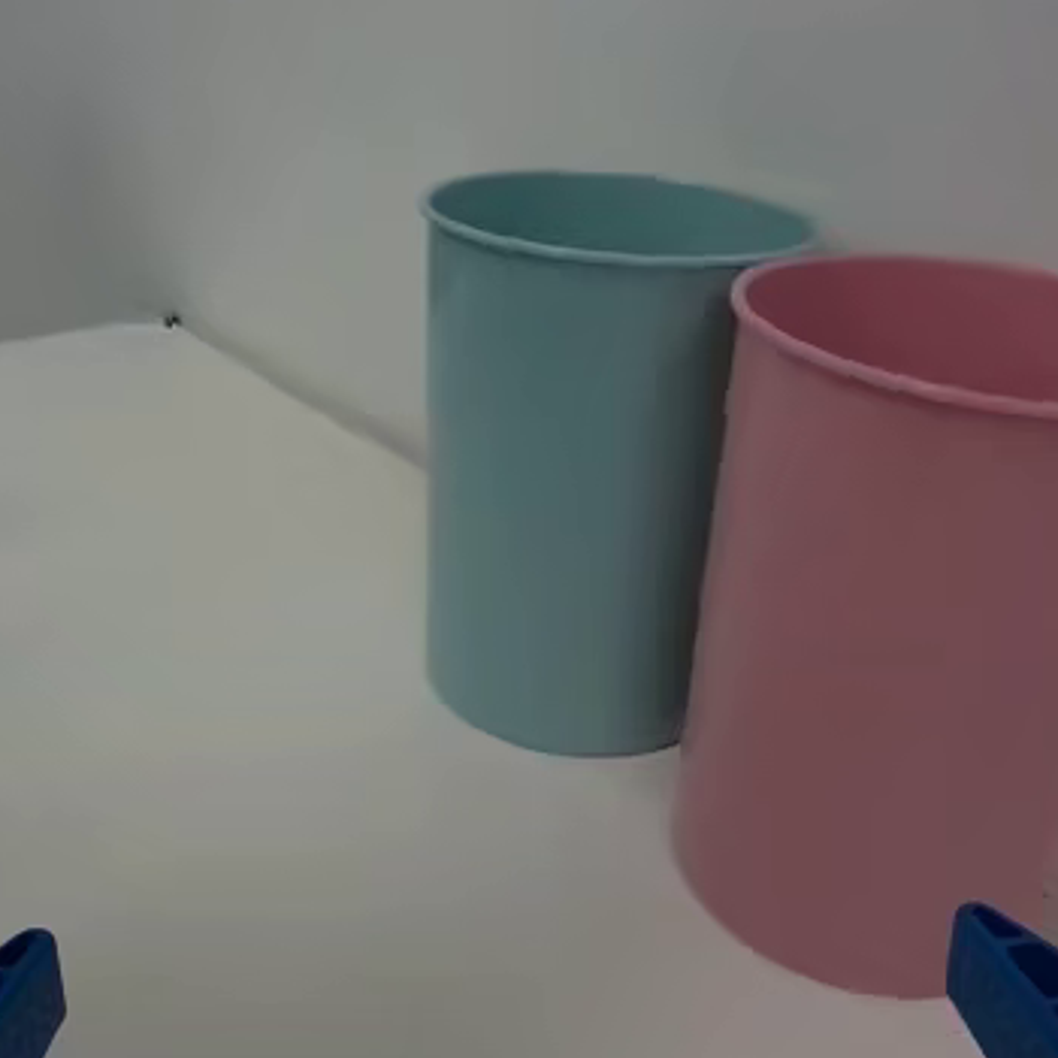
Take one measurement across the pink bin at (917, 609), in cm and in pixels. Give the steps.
Actual size ≈ 26.6 cm
Edge pixels: (915, 997), (998, 268)
Size in pixels = √((998 − 915)² + (997 − 268)²) = 734 px
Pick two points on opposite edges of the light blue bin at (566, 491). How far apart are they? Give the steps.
Actual size ≈ 26.8 cm
Edge pixels: (619, 176), (619, 757)
Size in pixels = 757 − 176 = 581 px
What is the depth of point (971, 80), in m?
0.443
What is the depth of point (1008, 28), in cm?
42.7
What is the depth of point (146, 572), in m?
0.654
